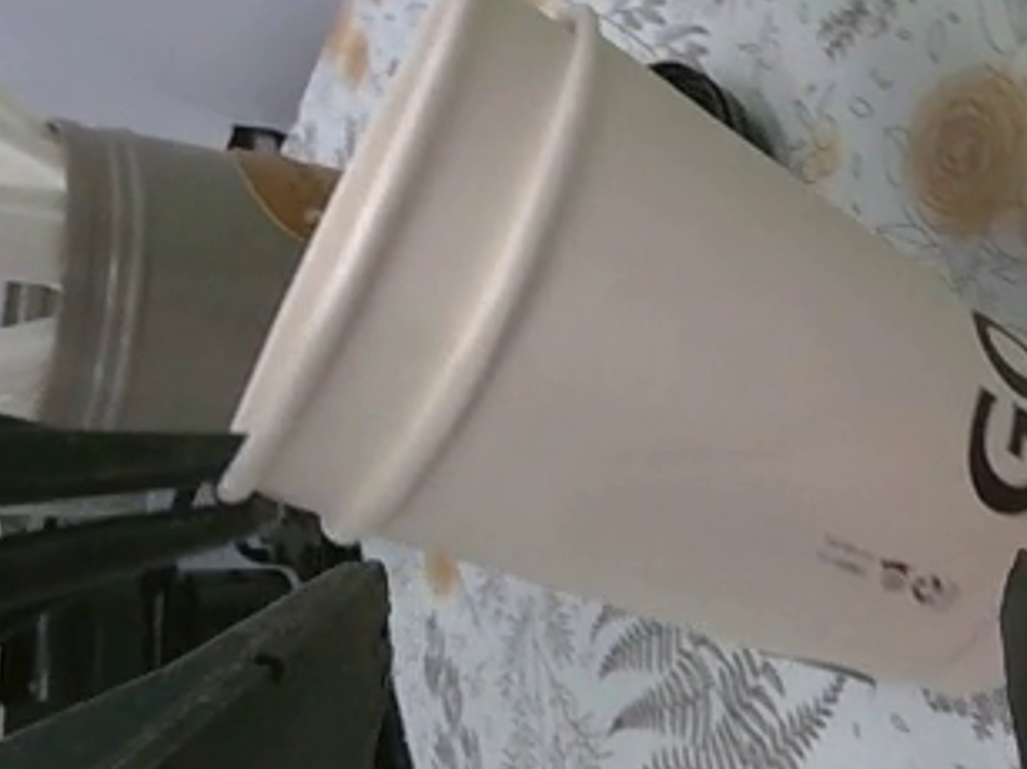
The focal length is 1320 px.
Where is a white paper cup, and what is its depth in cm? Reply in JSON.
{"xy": [587, 356], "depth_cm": 17.0}
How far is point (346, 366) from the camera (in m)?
0.16
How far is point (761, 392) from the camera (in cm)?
18.3
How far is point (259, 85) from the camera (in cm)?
71.9
